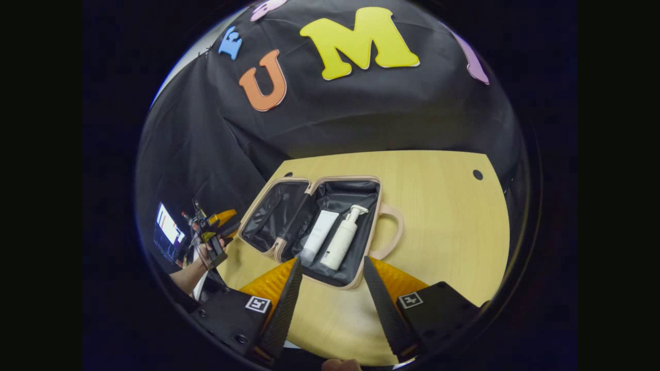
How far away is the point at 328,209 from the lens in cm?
49.7

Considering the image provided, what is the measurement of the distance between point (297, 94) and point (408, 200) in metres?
0.597

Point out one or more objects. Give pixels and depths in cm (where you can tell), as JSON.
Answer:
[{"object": "tabletop", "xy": [438, 205], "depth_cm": 41.5}, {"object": "white pump bottle", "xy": [341, 242]}, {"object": "white tube", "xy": [318, 236]}, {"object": "handle", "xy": [400, 230]}]

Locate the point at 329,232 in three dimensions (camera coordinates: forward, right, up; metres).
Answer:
(0.442, 0.003, -0.094)

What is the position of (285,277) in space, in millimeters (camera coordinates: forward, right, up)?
(107, -30, -62)

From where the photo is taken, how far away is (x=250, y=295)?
0.239 ft

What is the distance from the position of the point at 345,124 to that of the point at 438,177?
43.5 centimetres

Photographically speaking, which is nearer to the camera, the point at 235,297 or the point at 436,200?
the point at 235,297

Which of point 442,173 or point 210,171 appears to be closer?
point 442,173

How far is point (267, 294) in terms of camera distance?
3.30 inches

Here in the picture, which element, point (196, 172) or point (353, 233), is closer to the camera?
point (353, 233)

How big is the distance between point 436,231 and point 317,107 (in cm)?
64.8

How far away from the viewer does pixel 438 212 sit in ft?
1.326

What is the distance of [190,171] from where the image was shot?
68.4 centimetres

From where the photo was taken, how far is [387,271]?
0.110 meters

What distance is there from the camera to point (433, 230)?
1.238 ft

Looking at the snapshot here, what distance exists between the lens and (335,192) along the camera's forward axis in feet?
1.751

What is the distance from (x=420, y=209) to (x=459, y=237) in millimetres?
151
